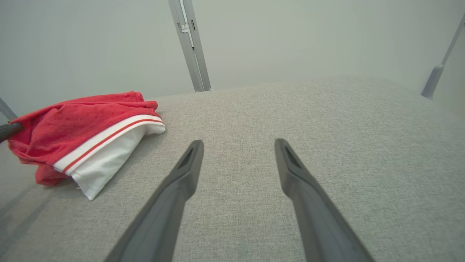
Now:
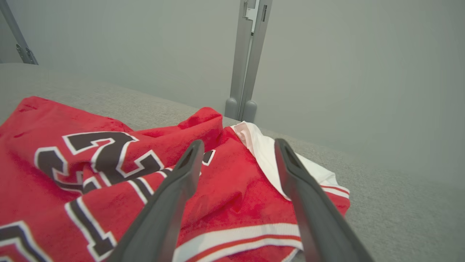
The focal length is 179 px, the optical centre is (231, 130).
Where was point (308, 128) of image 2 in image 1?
[258, 90]
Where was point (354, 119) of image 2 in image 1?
[282, 70]
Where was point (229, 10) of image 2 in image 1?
[171, 33]
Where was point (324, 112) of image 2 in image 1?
[262, 74]
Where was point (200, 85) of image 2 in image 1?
[171, 92]
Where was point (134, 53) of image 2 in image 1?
[115, 88]
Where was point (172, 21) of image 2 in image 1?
[135, 54]
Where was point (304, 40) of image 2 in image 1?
[226, 33]
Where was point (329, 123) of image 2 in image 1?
[269, 81]
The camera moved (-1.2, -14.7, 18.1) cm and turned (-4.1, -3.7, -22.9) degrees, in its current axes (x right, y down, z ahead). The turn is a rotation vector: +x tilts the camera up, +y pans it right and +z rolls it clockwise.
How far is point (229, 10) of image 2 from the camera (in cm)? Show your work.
Match in image 1: (171, 33)
Lens distortion: small
Without the rotation = (171, 33) rotated by (4.1, 3.7, 22.9) degrees = (227, 3)
Disparity in y = 3 - 10 = -7 px, too small to triangulate
Estimated depth: about 43.5 cm
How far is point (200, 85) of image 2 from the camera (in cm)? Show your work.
Match in image 1: (171, 92)
Lens distortion: small
Without the rotation = (171, 92) rotated by (4.1, 3.7, 22.9) degrees = (204, 61)
Disparity in y = 61 - 85 = -24 px
Pixels from centre = 61 - 130 = -69 px
Depth = (focal length * move down - pixels from centre * move ahead) / disparity = (179 * (-14.7) - (-69) * 18.1) / (-24) = (-2631.3 - (-1248.9)) / (-24) = -1382.4 / (-24) = 57.6 cm
